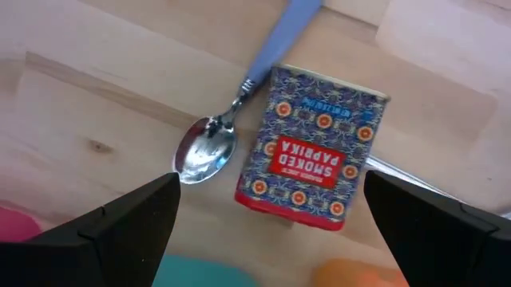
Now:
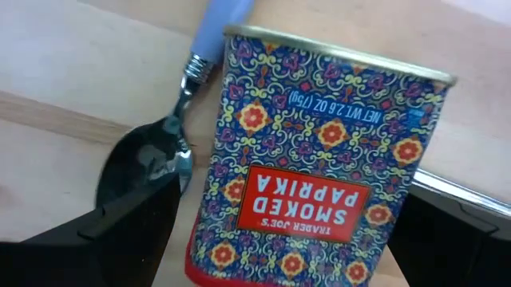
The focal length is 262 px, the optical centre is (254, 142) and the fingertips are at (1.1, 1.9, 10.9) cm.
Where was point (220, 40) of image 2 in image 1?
[265, 70]
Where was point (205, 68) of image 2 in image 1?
[253, 86]
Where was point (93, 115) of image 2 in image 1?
[179, 110]
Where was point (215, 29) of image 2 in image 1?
[262, 64]
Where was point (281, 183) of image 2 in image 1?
[296, 147]
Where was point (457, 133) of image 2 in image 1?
[402, 135]
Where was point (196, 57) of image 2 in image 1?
[248, 80]
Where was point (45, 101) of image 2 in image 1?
[156, 100]
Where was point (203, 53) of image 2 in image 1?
[253, 77]
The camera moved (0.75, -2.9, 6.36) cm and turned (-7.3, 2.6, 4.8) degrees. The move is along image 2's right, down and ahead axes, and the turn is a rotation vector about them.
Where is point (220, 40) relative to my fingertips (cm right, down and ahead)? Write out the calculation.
In image 1: (265, 70)
Lens distortion: small
With the camera's turn undone = (265, 70) rotated by (7.3, -2.6, -4.8) degrees = (246, 32)
Shift in x = 246 - 220 = 26 px
Pixels from centre = 246 - 254 = -8 px
Depth = (focal length × move right - pixels from centre × move ahead) / shift = (262 × 0.75 - (-8) × 6.36) / 26 = (196.5 - (-50.88)) / 26 = 247.38 / 26 = 9.5 cm
Right of the camera = (x - centre x) × depth / focal length = (220 - 254) × 9.5 / 262 = -1.2 cm
Down from the camera = (y - centre y) × depth / focal length = (40 - 142) × 9.5 / 262 = -3.7 cm
Offset = (right, down, depth) - fingertips = (-1.2, -3.7, 9.5) - (1.1, 1.9, 10.9) = (-2.3, -5.6, -1.4) cm
If I closed now, would that point be between the fingertips? no
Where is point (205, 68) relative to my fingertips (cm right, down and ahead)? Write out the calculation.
In image 1: (253, 86)
Lens distortion: small
With the camera's turn undone = (253, 86) rotated by (7.3, -2.6, -4.8) degrees = (235, 51)
Shift in x = 235 - 205 = 30 px
Pixels from centre = 235 - 254 = -19 px
Depth = (focal length × move right - pixels from centre × move ahead) / shift = (262 × 0.75 - (-19) × 6.36) / 30 = (196.5 - (-120.84)) / 30 = 317.34 / 30 = 10.6 cm
Right of the camera = (x - centre x) × depth / focal length = (205 - 254) × 10.6 / 262 = -2.0 cm
Down from the camera = (y - centre y) × depth / focal length = (68 - 142) × 10.6 / 262 = -3.0 cm
Offset = (right, down, depth) - fingertips = (-2.0, -3.0, 10.6) - (1.1, 1.9, 10.9) = (-3.1, -4.9, -0.3) cm
If I closed now, would that point be between the fingertips? no
